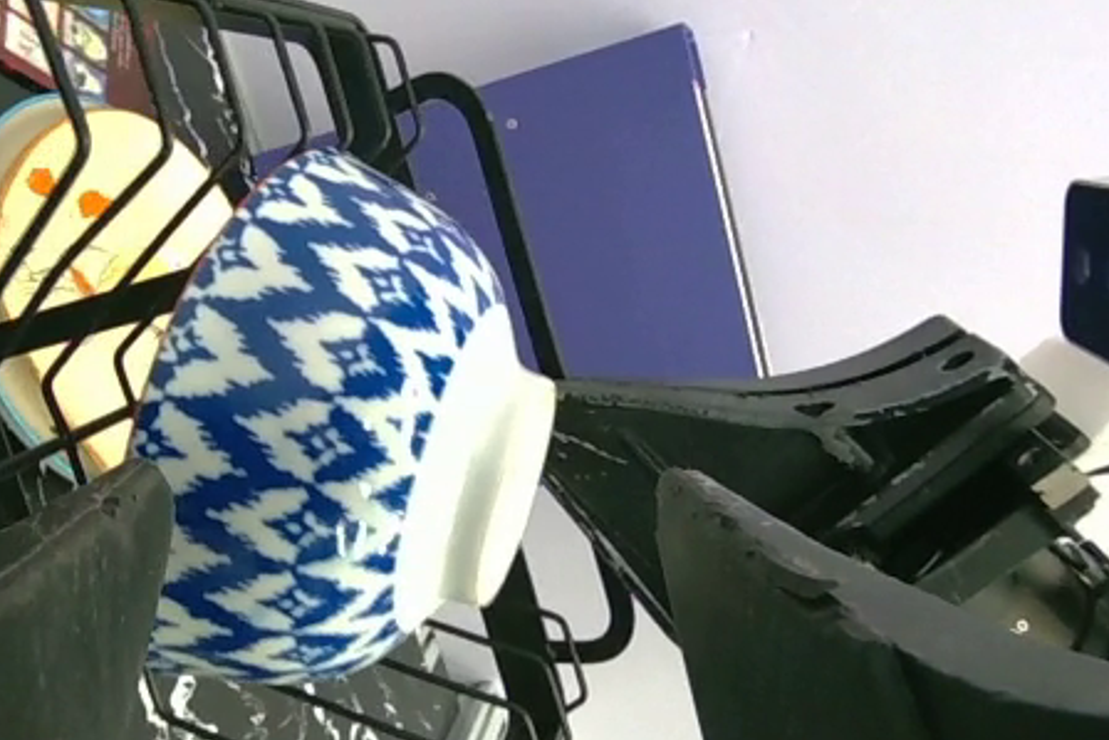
true width of the blue-and-white bowl at [345, 421]: 7.1 cm
the cream orange-patterned plate vs the blue-and-white bowl at [345, 421] farther: The cream orange-patterned plate
